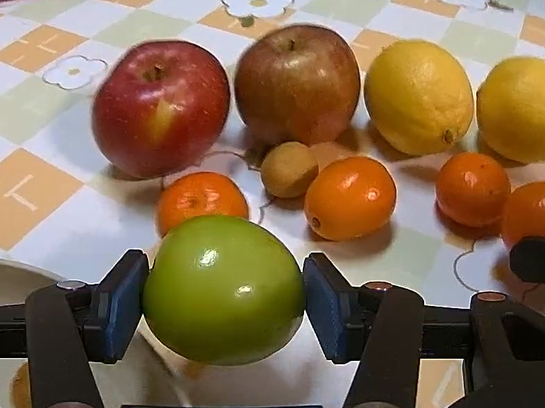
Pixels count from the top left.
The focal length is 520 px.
which is wider irl, the red apple at (162, 107) or the green apple at (223, 289)? red apple
which way would the red apple at (162, 107) have to go, left or right, to be in the middle of the frame horizontally? right
Which horizontal direction does the small brown fruit at (289, 167) take toward the red apple at (162, 107) in this image, right or left? left
Please state how far the green apple at (223, 289) has to travel left/right, up/down and forward/back, in directions relative to the camera, to get to the red apple at (162, 107). Report lengths in cm. 2.6 left; 5.2 up; 9.3 forward
